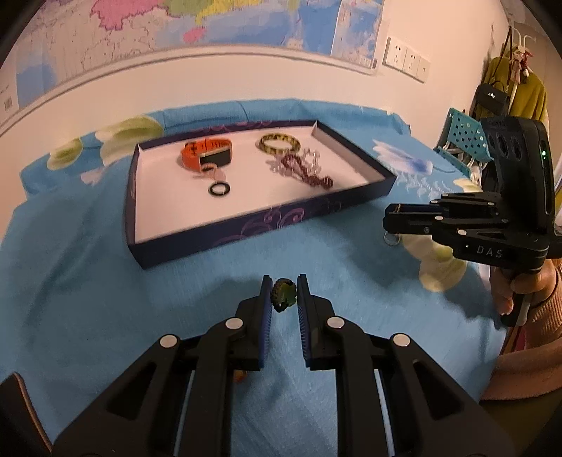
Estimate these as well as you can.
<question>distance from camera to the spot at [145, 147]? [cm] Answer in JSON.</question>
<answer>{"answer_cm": 23.5}</answer>
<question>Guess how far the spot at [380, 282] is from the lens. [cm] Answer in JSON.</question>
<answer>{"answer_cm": 17.0}</answer>
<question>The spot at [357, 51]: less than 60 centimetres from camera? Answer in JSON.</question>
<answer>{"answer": true}</answer>
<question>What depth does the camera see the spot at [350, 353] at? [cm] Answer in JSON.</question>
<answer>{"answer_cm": 6.1}</answer>
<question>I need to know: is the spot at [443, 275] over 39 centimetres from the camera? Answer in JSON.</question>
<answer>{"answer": false}</answer>
